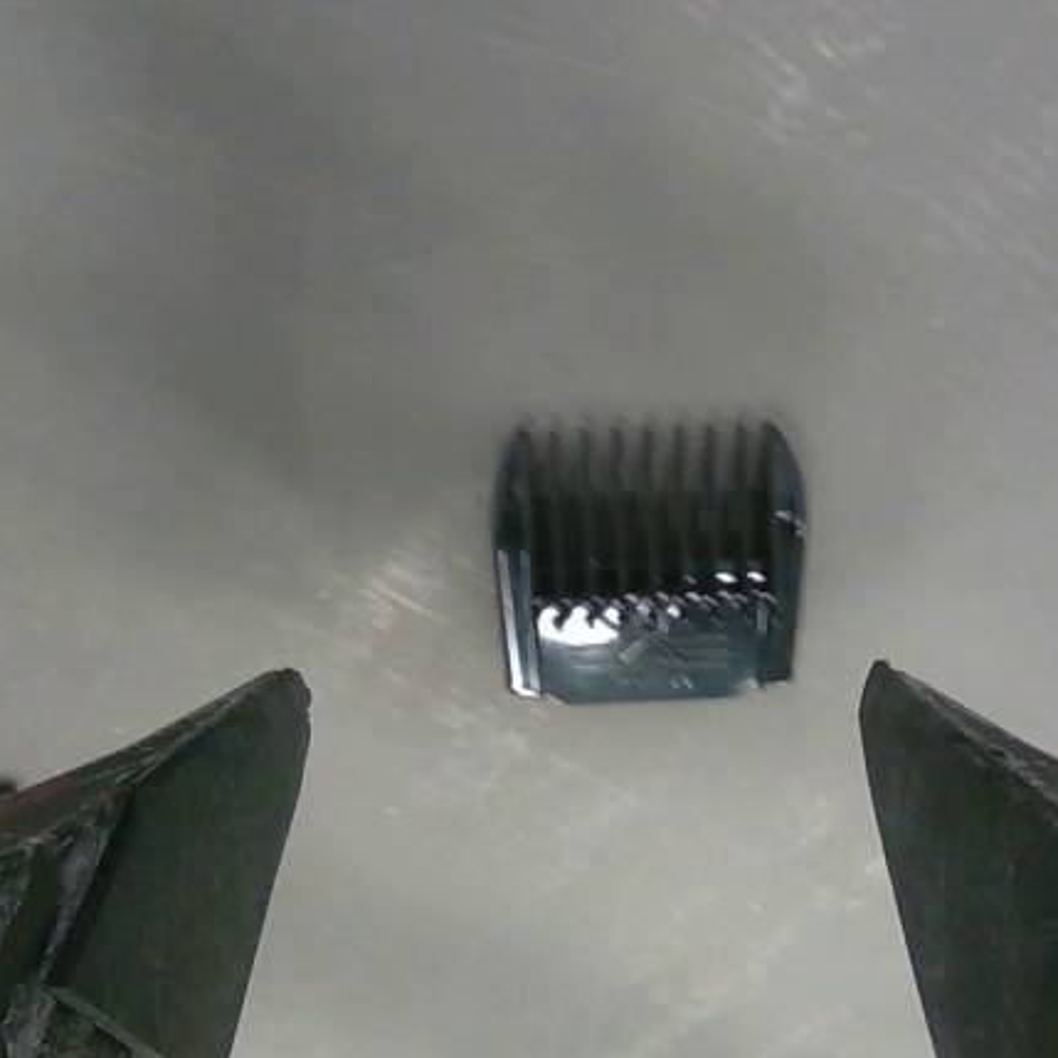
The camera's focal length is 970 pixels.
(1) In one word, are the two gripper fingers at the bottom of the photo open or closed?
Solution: Open
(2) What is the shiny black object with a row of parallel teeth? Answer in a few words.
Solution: A hair clipper guard comb
(3) Estimate the distance from the camera to the black guard comb near (652, 565). Report lengths in inches.
Solution: Roughly 6.1 inches.
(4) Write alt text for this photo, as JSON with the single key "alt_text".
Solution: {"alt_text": "A black clipper guard comb lying on a scuffed grey surface, with two dark gripper fingers at the lower edges of the view."}
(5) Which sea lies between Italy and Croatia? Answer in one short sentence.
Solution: The Adriatic Sea lies between Italy and Croatia.
